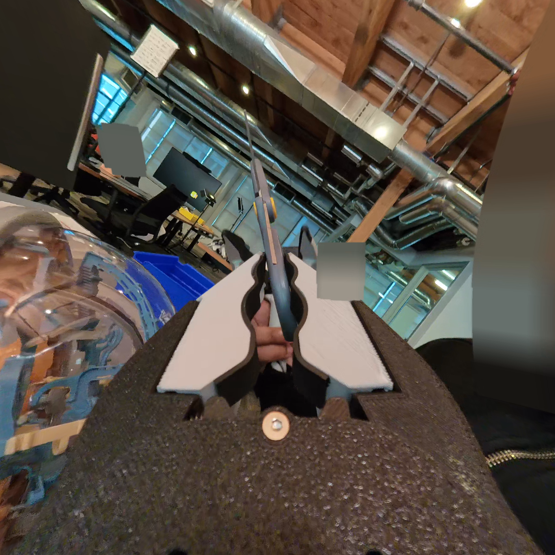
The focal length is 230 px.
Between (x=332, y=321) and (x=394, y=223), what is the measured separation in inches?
170.50

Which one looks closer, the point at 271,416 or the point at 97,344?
the point at 271,416

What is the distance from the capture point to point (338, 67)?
2.859 meters

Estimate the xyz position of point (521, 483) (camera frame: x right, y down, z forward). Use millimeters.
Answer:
(166, 140, 159)

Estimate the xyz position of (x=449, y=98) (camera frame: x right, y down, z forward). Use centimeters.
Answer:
(181.5, -188.5, 245.1)

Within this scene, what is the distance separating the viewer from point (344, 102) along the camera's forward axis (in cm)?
237.5

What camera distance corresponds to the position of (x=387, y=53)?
2.459m

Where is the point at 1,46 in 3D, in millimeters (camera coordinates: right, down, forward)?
(-361, -302, 304)

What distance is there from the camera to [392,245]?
402.0 cm

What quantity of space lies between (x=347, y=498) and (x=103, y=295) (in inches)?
6.30

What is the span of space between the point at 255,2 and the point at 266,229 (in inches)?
146.39

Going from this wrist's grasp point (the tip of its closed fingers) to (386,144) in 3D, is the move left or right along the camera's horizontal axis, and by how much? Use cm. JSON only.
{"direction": "right", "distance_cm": 110.5}

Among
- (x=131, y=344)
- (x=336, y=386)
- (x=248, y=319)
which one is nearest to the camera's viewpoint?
(x=336, y=386)

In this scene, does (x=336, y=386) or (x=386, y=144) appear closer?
(x=336, y=386)

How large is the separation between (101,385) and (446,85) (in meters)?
3.421

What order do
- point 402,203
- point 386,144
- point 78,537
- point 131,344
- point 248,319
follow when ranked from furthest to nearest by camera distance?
point 402,203, point 386,144, point 131,344, point 248,319, point 78,537

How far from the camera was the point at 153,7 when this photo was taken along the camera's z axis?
364.5 centimetres

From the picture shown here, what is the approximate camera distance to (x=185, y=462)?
0.151 ft

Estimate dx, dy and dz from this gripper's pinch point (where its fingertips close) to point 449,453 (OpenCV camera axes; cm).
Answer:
(3.8, 5.3, -10.2)

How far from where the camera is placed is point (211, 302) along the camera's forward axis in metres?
0.093

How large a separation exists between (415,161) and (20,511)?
310.0cm

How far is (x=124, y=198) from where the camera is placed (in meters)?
2.262

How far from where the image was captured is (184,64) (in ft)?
15.693

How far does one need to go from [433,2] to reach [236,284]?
123.81 inches

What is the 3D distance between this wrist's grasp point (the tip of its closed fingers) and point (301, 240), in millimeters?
59

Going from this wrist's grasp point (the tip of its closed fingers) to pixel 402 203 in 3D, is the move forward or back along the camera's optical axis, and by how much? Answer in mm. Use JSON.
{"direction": "forward", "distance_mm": 2663}

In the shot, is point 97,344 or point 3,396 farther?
point 97,344
